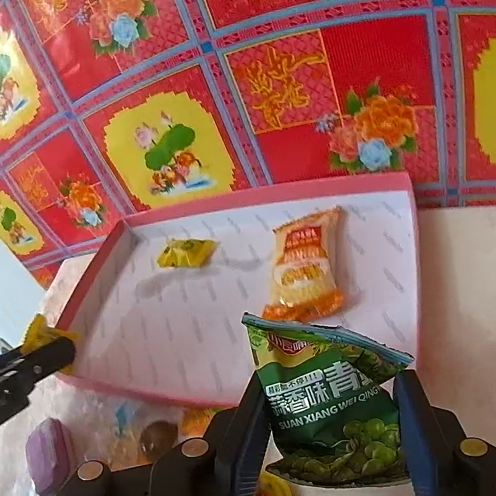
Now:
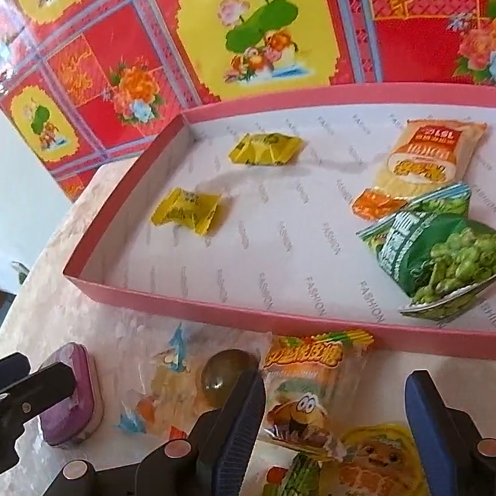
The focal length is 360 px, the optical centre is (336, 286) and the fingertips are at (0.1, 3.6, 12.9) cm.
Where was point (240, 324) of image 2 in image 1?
[167, 401]
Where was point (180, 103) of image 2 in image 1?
[119, 210]
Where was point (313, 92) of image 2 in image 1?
[219, 198]
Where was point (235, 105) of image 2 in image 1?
[162, 212]
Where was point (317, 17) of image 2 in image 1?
[210, 137]
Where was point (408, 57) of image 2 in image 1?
[289, 160]
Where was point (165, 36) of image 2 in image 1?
[98, 156]
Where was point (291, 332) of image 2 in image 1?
[194, 409]
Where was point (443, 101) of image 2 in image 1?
[323, 194]
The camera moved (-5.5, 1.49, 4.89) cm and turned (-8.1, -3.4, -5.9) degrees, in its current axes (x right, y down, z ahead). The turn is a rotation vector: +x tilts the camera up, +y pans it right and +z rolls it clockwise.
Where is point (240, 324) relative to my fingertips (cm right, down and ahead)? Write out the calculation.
Match in image 1: (167, 401)
Lens distortion: too large to triangulate
Depth ≈ 15.1 cm
Right of the camera ≈ -4.2 cm
Down from the camera ≈ 1.6 cm
From the fingertips = (right, down, depth) − fingertips = (-4.2, 1.6, 15.1) − (0.1, 3.6, 12.9) = (-4.3, -2.0, 2.2) cm
If I closed now, would that point be between the fingertips? no
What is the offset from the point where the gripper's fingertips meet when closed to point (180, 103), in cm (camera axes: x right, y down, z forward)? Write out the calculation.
Match in image 1: (119, 210)
Lens distortion: too large to triangulate
Depth ≈ 25.2 cm
Right of the camera ≈ -13.1 cm
Down from the camera ≈ -15.3 cm
From the fingertips = (right, down, depth) − fingertips = (-13.1, -15.3, 25.2) − (0.1, 3.6, 12.9) = (-13.2, -18.9, 12.3) cm
If I closed now, would that point be between the fingertips? no
